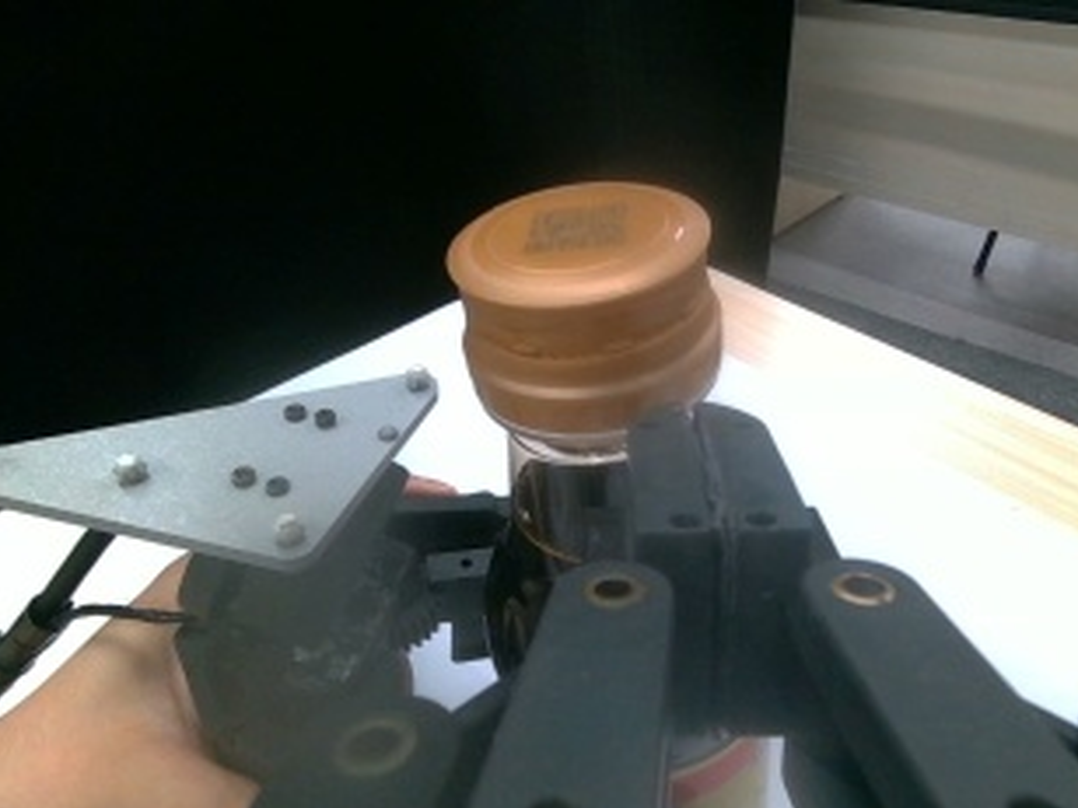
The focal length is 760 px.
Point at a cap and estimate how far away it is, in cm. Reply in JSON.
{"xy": [582, 288], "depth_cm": 11.0}
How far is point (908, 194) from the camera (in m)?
1.525
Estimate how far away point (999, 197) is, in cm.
139.9
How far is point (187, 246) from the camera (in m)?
0.963
